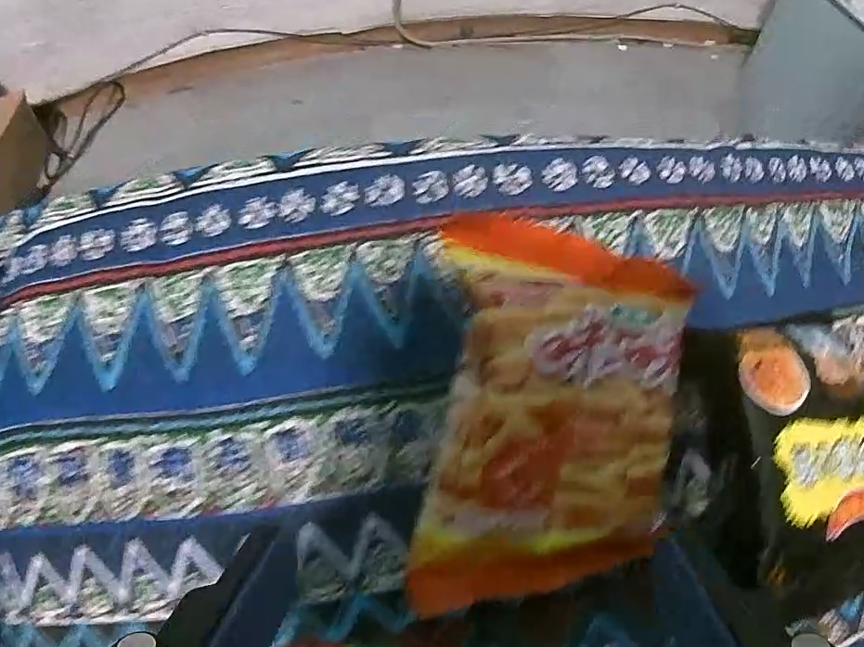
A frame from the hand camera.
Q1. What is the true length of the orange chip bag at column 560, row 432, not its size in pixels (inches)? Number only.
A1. 3.8

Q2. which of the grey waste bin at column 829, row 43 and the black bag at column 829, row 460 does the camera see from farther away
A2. grey waste bin

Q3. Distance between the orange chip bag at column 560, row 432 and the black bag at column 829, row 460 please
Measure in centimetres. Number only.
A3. 8.9

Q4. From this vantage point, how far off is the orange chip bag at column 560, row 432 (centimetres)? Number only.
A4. 13.8

